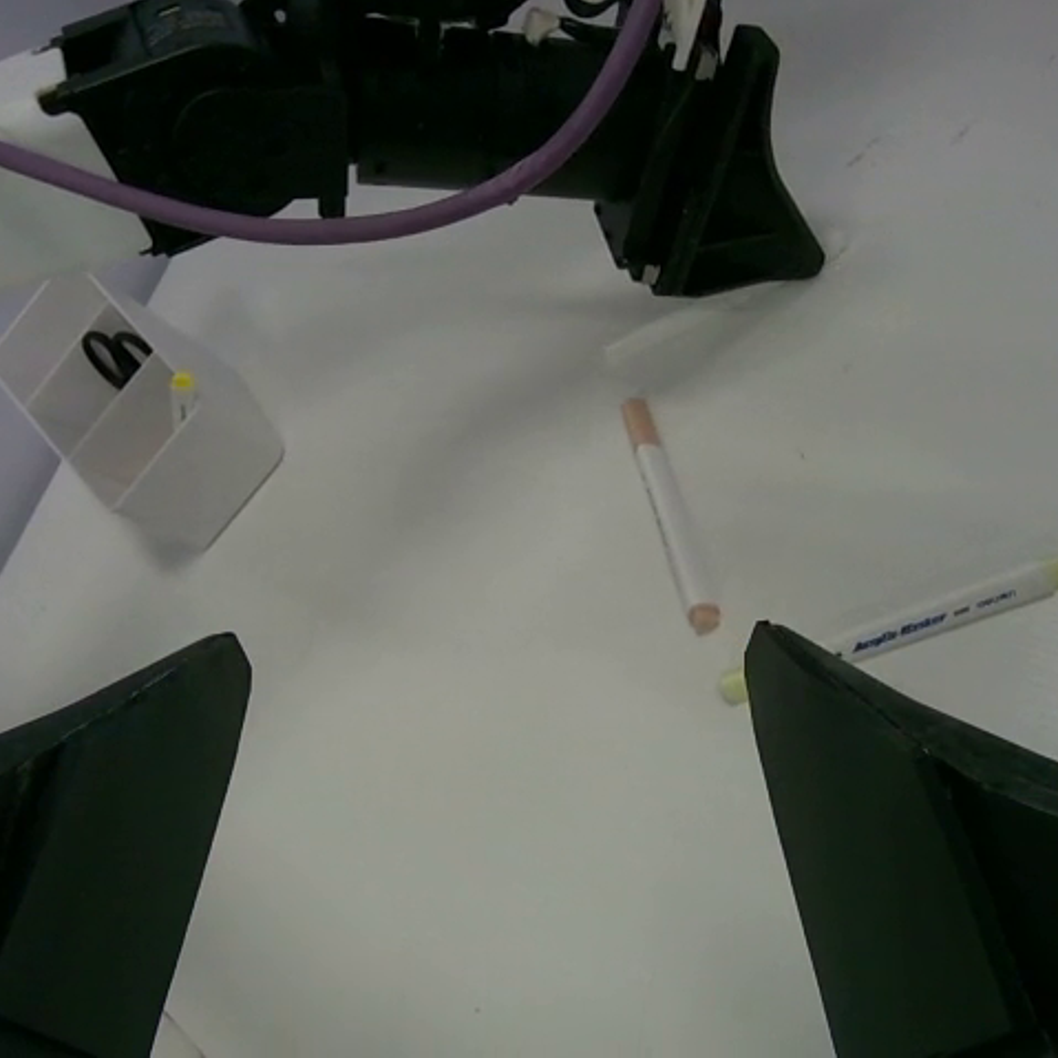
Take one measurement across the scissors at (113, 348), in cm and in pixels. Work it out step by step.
True size ~ 3.5 cm
Opposite edges: (96, 331), (135, 370)
Size in the image = sqrt((135 - 96)**2 + (370 - 331)**2) = 55 px
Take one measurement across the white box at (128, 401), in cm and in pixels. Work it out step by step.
True size ~ 20.0 cm
Opposite edges: (24, 312), (245, 502)
Size in the image = sqrt((245 - 24)**2 + (502 - 312)**2) = 291 px
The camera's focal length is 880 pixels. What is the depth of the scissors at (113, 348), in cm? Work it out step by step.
Depth = focal length * true size / size in the image = 880 * 3.5 / 55 = 56.0 cm
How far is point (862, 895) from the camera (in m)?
0.098
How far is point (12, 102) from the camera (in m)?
0.259
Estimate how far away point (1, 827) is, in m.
0.080
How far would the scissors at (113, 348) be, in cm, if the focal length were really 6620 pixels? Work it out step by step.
Depth = focal length * true size / size in the image = 6620 * 3.5 / 55 = 421.3 cm
